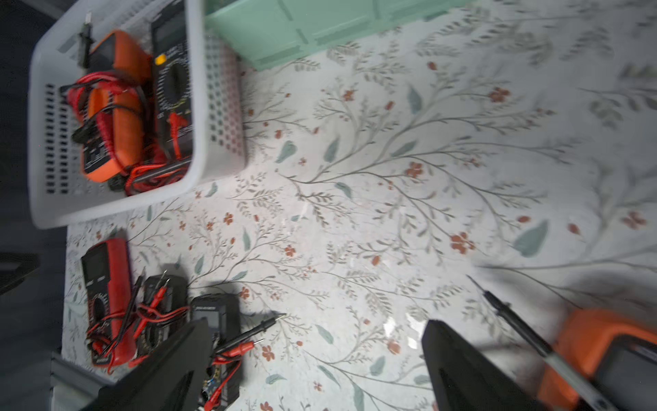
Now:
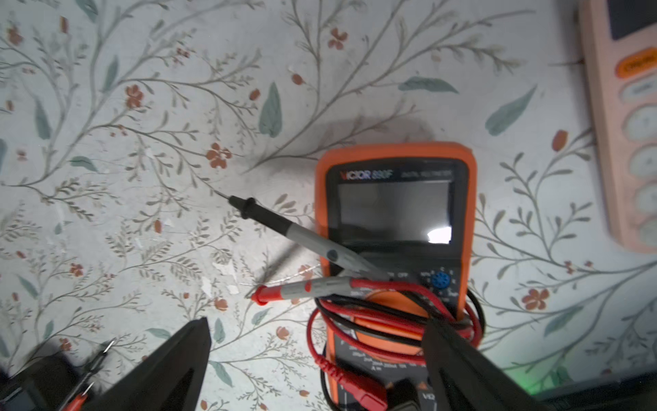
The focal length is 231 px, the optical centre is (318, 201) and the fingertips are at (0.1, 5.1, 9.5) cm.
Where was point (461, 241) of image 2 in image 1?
out of view
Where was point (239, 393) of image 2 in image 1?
out of view
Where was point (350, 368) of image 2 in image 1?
out of view
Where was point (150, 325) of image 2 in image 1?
[320, 323]
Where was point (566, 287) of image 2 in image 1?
out of view
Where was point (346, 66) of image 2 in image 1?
[631, 243]
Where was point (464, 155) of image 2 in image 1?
out of view
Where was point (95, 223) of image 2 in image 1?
[326, 230]
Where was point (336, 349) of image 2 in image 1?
out of view
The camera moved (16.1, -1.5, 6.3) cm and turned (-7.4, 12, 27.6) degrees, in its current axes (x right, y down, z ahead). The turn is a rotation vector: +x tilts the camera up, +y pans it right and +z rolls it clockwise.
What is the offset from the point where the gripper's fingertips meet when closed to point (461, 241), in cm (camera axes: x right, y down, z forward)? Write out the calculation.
Same point in image 1: out of view, so can't triangulate
Depth by eye ~ 12.0 cm
Right of the camera ~ 7.5 cm
Down from the camera ~ 1.9 cm
Offset = (right, down, depth) - fingertips = (7.5, 1.9, 12.0) - (0.1, 5.1, 9.5) = (7.4, -3.2, 2.5) cm
Between the fingers? no
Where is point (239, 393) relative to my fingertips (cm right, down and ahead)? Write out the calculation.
Same point in image 1: out of view, so can't triangulate
Depth by eye ~ 21.8 cm
Right of the camera ~ -7.5 cm
Down from the camera ~ 16.9 cm
Offset = (right, down, depth) - fingertips = (-7.5, 16.9, 21.8) - (0.1, 5.1, 9.5) = (-7.6, 11.8, 12.3) cm
Between the fingers? no
